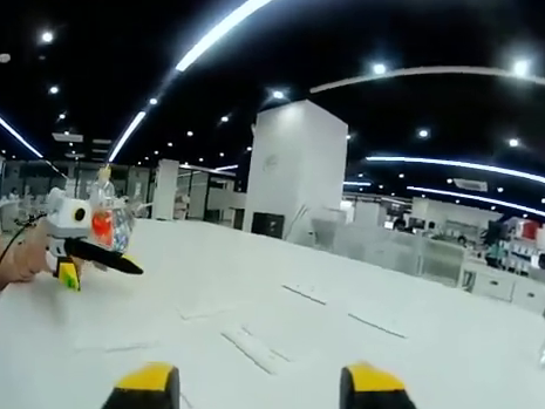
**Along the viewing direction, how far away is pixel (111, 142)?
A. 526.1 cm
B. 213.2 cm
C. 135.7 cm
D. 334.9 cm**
A

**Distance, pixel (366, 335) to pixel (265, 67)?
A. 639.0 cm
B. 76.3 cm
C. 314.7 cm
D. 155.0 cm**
C

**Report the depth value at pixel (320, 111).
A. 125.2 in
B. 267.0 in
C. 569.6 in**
A

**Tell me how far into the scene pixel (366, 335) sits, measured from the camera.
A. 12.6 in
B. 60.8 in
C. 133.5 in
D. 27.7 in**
A

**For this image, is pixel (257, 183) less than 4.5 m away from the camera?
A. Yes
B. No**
A

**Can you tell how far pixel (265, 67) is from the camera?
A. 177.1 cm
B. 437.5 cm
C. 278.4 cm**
C

